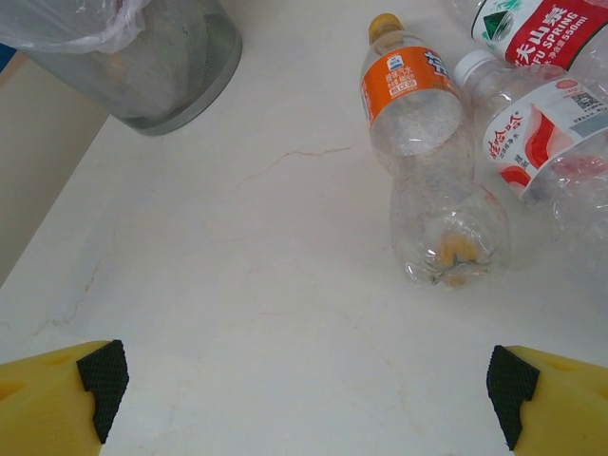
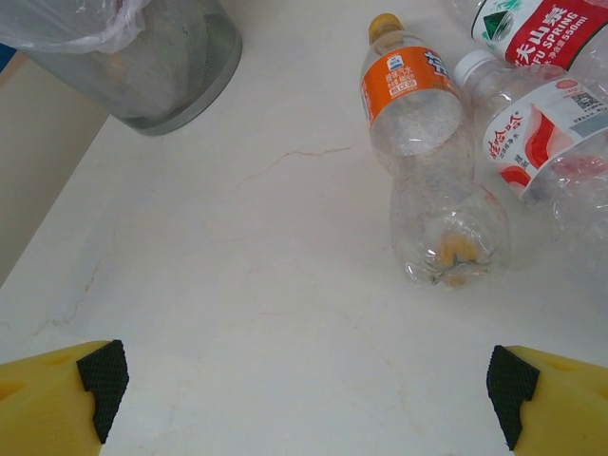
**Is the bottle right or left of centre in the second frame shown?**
Right.

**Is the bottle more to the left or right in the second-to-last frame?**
Right.

